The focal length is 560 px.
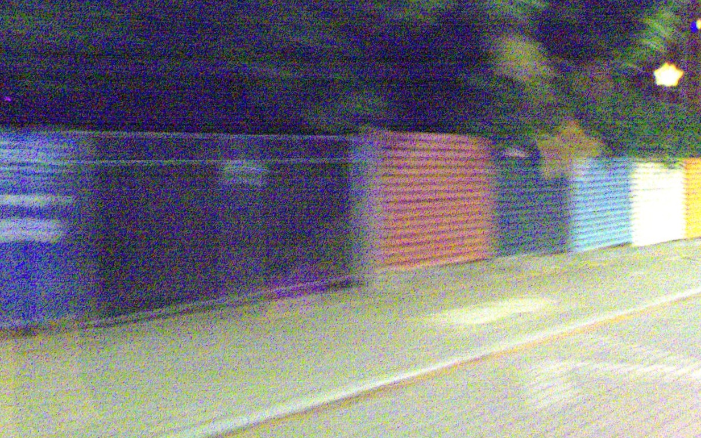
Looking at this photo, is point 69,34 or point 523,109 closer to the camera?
point 69,34

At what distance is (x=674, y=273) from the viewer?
8.56m

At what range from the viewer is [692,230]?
490 inches

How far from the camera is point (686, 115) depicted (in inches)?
466

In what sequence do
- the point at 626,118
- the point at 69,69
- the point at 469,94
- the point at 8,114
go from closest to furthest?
the point at 69,69 → the point at 469,94 → the point at 626,118 → the point at 8,114

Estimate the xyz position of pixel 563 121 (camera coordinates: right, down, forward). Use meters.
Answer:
(3.64, -1.60, 9.34)

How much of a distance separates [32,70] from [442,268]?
17.2 feet

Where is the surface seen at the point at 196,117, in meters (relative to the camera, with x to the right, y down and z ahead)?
(-5.27, -3.39, 19.76)

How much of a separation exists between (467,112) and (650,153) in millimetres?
5081

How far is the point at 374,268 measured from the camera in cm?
728

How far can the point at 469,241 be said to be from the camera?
8.24m

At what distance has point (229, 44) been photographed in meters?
6.13

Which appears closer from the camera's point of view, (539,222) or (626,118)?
(539,222)

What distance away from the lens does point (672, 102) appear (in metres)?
13.0

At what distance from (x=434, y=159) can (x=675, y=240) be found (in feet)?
20.8

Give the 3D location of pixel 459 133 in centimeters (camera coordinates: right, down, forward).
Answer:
(158, -118, 796)

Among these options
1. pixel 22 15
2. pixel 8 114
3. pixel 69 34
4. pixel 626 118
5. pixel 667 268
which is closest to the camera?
pixel 22 15

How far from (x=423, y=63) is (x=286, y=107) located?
5.06 m

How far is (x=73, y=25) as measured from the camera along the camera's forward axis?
5.34 metres

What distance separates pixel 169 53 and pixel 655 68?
1342cm

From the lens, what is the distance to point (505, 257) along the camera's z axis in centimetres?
870

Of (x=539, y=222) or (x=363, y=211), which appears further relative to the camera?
(x=539, y=222)

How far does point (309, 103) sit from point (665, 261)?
287 inches
